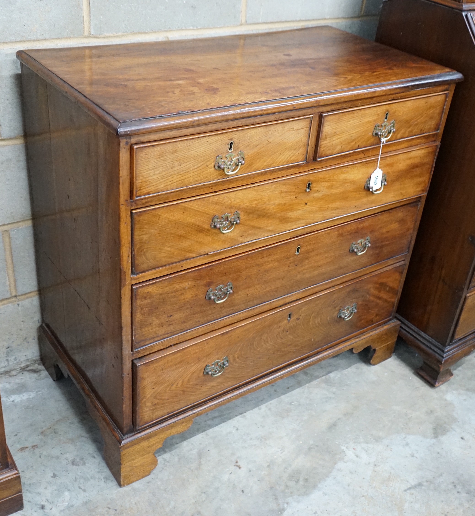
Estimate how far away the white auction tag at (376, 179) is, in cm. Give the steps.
Edges: (379, 168), (379, 192)
Real size ≈ 7.5 cm
Size in the image = 192 − 168 = 24 px
Focal length ≈ 590 px
Distance from the camera = focal length × real size / size in the image = 590 × 7.5 / 24 = 184.4 cm
